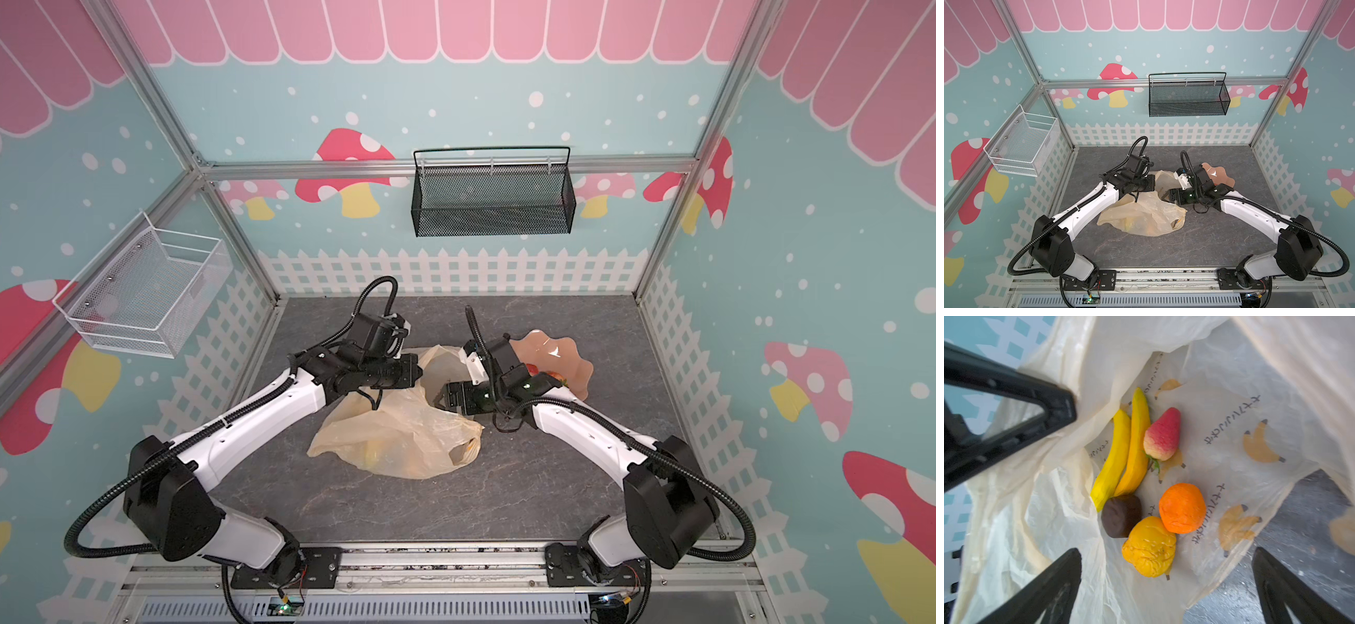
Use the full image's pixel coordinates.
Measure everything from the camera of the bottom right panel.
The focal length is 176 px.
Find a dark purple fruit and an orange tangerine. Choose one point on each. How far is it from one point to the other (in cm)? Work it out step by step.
Dark purple fruit: pixel (1121, 515), depth ≈ 24.8 cm
Orange tangerine: pixel (1182, 508), depth ≈ 21.1 cm
Offset across the image ≈ 8.6 cm
Depth offset = 24.8 - 21.1 = 3.7 cm
Total distance = √(offset across the image² + depth offset²) = √(8.6² + 3.7²) = 9.4 cm
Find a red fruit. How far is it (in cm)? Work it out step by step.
Pixel: (1163, 435)
Opposite edges: (1160, 459), (1164, 412)
Apparent size = √((1164 - 1160)² + (459 - 412)²) = 47 px
True size ≈ 6.1 cm
Depth = focal length × true size / apparent size = 176 × 6.1 / 47 = 22.8 cm
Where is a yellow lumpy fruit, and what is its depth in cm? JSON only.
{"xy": [1149, 547], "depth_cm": 20.8}
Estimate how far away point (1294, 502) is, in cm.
18.6
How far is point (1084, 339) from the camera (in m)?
0.080
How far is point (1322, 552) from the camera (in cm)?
17.0
